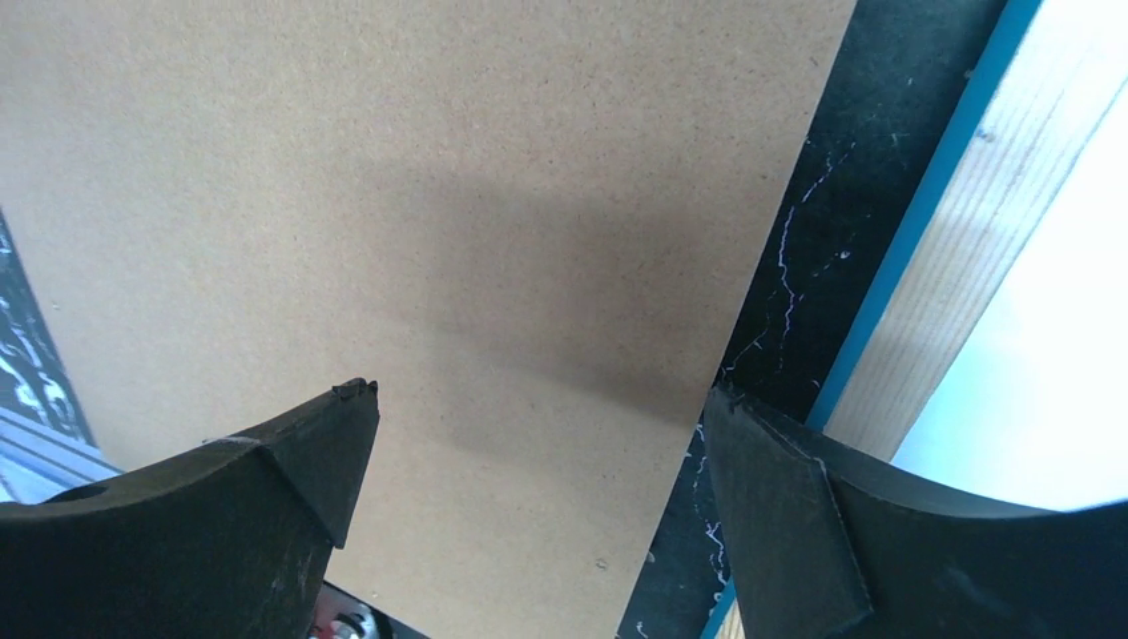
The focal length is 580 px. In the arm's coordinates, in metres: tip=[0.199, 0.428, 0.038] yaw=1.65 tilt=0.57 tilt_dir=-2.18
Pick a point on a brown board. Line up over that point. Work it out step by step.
Brown board: pixel (428, 196)
Where the gripper would land: (560, 363)
Offset right in the image: about -0.038 m
Offset up in the image: about 0.043 m
Image right, in the arm's axes = (cos(yaw), sin(yaw)) = (cos(1.65), sin(1.65)) = (-0.079, 0.997)
Image up, in the arm's axes = (-sin(yaw), cos(yaw)) = (-0.997, -0.079)
Move = offset right * image right + offset up * image up = -0.038 * (-0.079, 0.997) + 0.043 * (-0.997, -0.079) = (-0.040, -0.041) m
New position = tip + move = (0.199, 0.428) + (-0.040, -0.041) = (0.159, 0.387) m
Distance to move = sqrt((-0.040)^2 + (-0.041)^2) = 0.057 m
Lined up already (within 0.02 m)? 0.057 >= 0.02, so no
